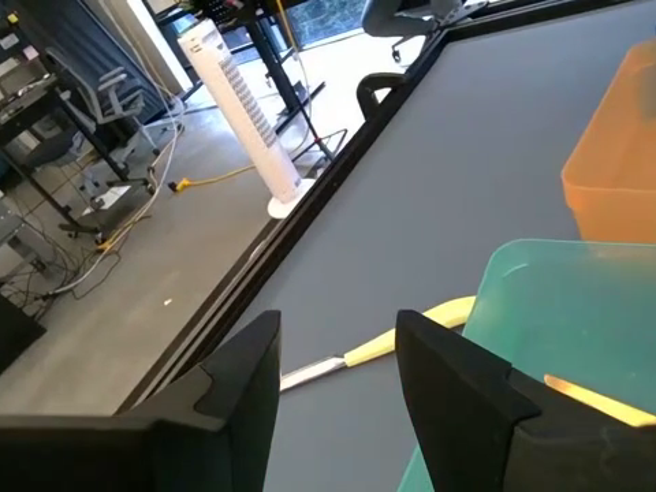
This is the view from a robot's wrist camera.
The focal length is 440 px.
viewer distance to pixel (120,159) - 152.6 in
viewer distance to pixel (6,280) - 104.0 in
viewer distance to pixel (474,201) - 16.0 in
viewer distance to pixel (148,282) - 90.9 in
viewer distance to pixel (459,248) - 14.7 in
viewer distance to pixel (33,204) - 127.7 in
